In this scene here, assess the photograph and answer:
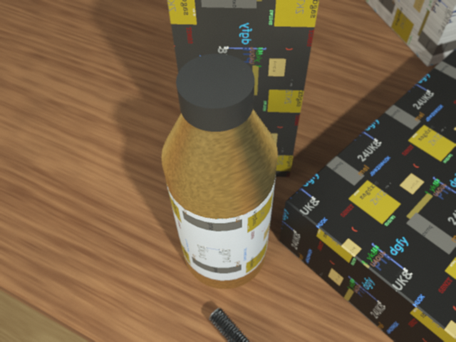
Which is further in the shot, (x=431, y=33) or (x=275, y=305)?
(x=431, y=33)

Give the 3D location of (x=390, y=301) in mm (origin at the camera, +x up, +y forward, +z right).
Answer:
(-68, 229, 85)

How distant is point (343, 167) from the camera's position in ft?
0.86

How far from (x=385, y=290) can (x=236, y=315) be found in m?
0.09

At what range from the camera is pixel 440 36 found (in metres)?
0.36

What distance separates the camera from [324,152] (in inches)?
13.17

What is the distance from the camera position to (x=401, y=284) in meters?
0.22

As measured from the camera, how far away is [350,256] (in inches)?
9.15

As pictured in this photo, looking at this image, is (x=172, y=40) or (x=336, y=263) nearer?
(x=336, y=263)

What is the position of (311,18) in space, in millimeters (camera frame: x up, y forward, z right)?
(73, 211, 40)

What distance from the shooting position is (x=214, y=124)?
0.17 m

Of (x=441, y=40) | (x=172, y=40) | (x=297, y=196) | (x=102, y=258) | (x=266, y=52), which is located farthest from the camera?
(x=172, y=40)

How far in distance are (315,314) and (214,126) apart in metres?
0.15

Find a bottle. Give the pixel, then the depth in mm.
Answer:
(220, 172), 182 mm

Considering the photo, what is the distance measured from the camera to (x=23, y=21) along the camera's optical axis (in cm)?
43.7

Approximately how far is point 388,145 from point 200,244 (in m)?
0.13

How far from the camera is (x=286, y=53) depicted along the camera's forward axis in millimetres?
229

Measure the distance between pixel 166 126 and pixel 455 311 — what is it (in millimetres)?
236
